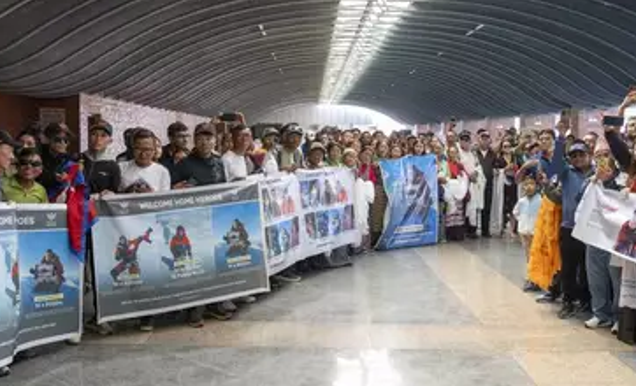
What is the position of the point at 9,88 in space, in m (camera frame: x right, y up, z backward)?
(-8.17, 2.77, -17.74)

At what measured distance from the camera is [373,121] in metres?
62.5

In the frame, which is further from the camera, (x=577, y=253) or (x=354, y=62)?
(x=354, y=62)

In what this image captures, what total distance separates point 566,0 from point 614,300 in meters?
15.2

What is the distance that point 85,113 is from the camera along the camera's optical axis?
2155 cm

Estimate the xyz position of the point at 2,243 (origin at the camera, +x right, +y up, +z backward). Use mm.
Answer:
(-2316, -367, -4927)

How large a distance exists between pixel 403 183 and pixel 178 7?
10.1 m

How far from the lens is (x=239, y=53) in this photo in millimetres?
27844

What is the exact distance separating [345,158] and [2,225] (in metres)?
6.33

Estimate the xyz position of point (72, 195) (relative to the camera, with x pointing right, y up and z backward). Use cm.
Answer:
(-208, -2, -570)

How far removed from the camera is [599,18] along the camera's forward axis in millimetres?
19864

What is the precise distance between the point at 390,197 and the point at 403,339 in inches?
221

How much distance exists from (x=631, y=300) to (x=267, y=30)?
66.8 feet

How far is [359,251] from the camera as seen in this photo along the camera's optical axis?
11.3 meters

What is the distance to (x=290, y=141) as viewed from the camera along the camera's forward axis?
31.5 ft

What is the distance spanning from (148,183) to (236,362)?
2.02 metres

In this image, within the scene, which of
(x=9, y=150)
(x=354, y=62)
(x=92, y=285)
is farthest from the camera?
(x=354, y=62)

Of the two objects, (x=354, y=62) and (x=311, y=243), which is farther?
(x=354, y=62)

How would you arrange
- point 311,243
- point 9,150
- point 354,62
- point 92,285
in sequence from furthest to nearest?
point 354,62
point 311,243
point 92,285
point 9,150

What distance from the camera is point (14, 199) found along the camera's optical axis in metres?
5.50

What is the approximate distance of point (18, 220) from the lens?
5191mm

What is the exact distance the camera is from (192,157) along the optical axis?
23.0 ft

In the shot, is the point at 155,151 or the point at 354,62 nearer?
the point at 155,151
